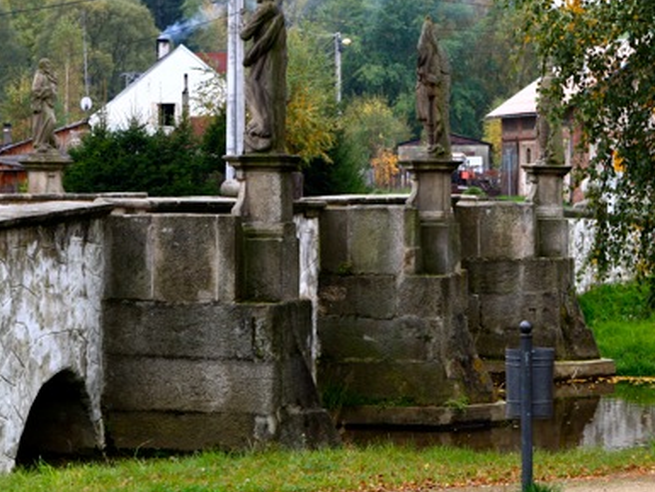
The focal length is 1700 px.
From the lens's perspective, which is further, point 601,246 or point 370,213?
point 370,213

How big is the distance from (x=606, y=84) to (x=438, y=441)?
24.7ft

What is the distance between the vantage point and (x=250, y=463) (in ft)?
47.2

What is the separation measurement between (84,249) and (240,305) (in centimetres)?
165

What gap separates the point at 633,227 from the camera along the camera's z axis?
14816 millimetres

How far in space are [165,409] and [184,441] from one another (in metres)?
0.39

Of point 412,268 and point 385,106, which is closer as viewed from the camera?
point 412,268

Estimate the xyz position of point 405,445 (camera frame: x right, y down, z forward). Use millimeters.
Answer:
(920, 2340, 19962)

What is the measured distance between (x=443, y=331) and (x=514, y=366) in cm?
1188

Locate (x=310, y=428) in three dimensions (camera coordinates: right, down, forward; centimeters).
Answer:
(-17, 186, 1735)

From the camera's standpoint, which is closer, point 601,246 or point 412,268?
point 601,246

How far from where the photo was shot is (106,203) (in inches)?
690

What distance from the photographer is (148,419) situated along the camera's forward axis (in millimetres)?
17517

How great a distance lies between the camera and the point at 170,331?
1742 cm

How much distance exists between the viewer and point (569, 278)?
2746 centimetres

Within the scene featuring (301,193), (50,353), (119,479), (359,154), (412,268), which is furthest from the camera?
(359,154)

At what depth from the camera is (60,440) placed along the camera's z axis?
17503 mm

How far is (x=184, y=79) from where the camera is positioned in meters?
69.3

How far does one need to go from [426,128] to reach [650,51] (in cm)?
976

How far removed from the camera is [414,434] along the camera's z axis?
21.3 metres

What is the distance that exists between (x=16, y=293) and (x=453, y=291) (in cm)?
856

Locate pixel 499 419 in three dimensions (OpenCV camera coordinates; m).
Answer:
(2.25, 2.28, 22.25)

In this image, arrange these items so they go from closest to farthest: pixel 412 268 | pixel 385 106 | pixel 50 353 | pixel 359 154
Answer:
pixel 50 353, pixel 412 268, pixel 359 154, pixel 385 106
